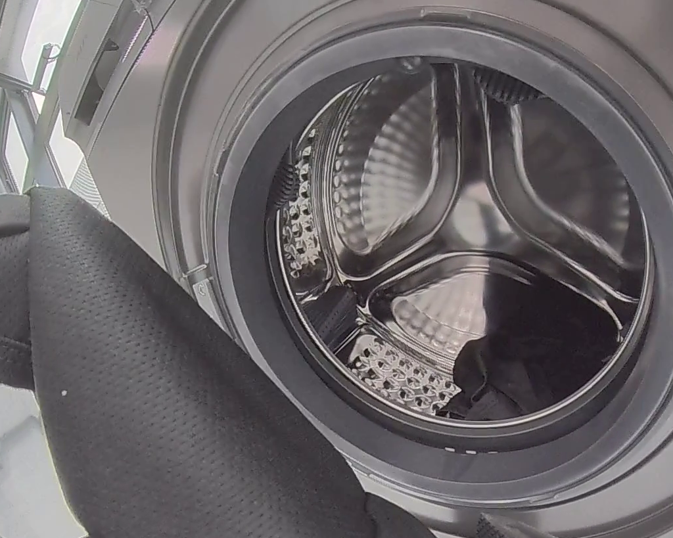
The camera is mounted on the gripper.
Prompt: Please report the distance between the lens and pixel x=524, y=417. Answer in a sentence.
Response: The distance from the camera to pixel x=524, y=417 comes out to 10.0 inches.

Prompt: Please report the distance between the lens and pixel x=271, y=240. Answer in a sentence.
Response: The distance from the camera to pixel x=271, y=240 comes out to 12.8 inches.

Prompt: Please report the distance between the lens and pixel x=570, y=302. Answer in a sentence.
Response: The distance from the camera to pixel x=570, y=302 comes out to 15.7 inches.

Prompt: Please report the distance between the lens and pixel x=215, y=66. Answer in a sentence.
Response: The distance from the camera to pixel x=215, y=66 comes out to 8.2 inches.

